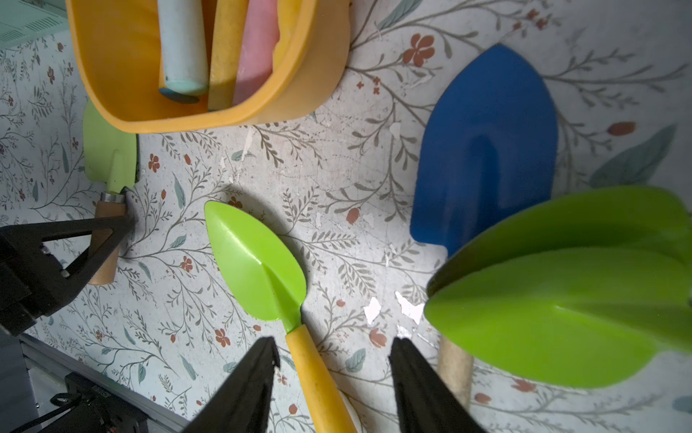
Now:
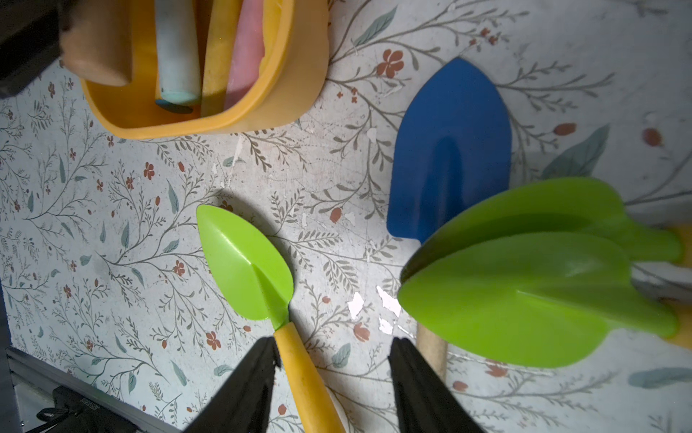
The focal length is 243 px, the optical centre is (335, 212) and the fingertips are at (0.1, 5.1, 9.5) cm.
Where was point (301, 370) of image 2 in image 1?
[313, 372]
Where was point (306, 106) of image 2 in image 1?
[323, 98]
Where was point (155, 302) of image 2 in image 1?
[163, 297]
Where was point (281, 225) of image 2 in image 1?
[293, 224]
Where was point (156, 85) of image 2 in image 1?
[159, 72]
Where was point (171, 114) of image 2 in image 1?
[176, 104]
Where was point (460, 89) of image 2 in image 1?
[499, 80]
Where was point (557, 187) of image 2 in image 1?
[611, 197]
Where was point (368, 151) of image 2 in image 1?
[391, 148]
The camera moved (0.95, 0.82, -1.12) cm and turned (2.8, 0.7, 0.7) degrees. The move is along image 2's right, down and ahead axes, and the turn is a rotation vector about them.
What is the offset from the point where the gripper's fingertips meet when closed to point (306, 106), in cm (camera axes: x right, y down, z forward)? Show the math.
In image 1: (323, 98)
Lens distortion: small
Without the rotation = (323, 98) rotated by (-2.8, -0.7, -0.7) degrees = (319, 112)
Shift in x = 319 - 306 = 13 px
Pixels from centre = 319 - 335 = -16 px
Depth = (focal length * move right - pixels from centre * move ahead) / shift = (243 * 0.95 - (-16) * (-1.12)) / 13 = (230.85 - 17.92) / 13 = 212.93 / 13 = 16.4 cm
Right of the camera: about -1.9 cm
Down from the camera: about -6.6 cm
From the fingertips = (right, down, depth) - fingertips = (-1.9, -6.6, 16.4) - (0.1, 5.1, 9.5) = (-2.0, -11.7, 6.9) cm
Is that point where the fingertips would close? no
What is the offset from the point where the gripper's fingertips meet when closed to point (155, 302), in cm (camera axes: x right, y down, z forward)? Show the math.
In image 1: (163, 297)
Lens distortion: small
Without the rotation = (163, 297) rotated by (-2.8, -0.7, -0.7) degrees = (156, 314)
Shift in y = 314 - 302 = 12 px
Pixels from centre = 314 - 212 = 102 px
Depth = (focal length * move down - pixels from centre * move ahead) / shift = (243 * 0.82 - 102 * (-1.12)) / 12 = (199.26 - (-114.24)) / 12 = 313.5 / 12 = 26.1 cm
Right of the camera: about -19.3 cm
Down from the camera: about 9.1 cm
From the fingertips = (right, down, depth) - fingertips = (-19.3, 9.1, 26.1) - (0.1, 5.1, 9.5) = (-19.4, 4.0, 16.6) cm
Is that point where the fingertips would close? no
